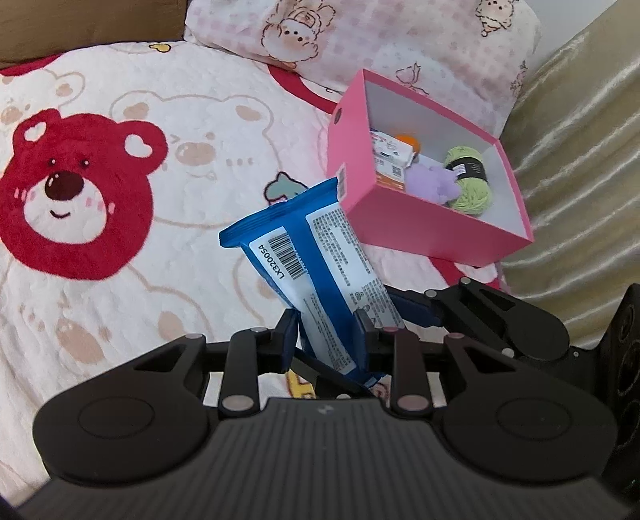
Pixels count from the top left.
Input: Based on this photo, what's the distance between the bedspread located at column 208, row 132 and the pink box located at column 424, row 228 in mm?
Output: 283 millimetres.
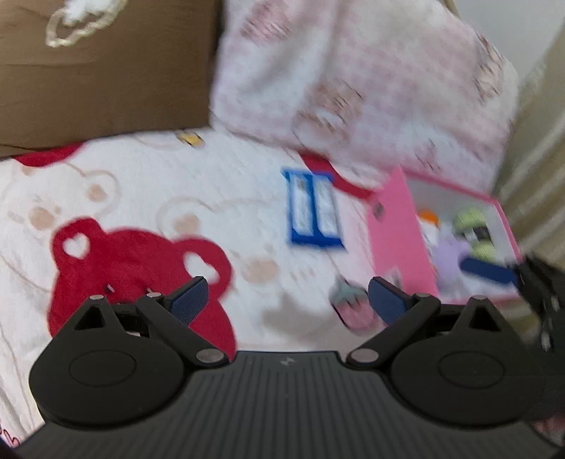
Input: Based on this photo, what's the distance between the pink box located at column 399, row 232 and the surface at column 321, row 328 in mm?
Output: 157 millimetres.
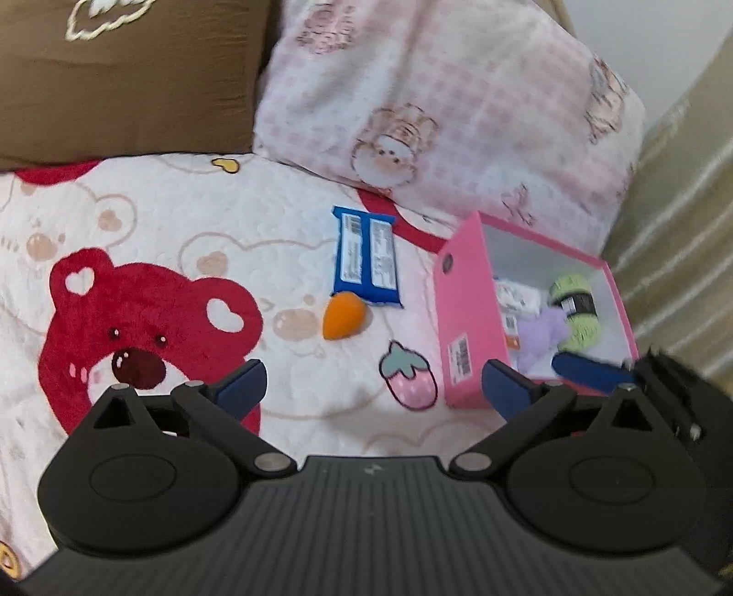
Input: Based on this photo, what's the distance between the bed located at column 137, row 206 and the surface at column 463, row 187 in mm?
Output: 421 millimetres.
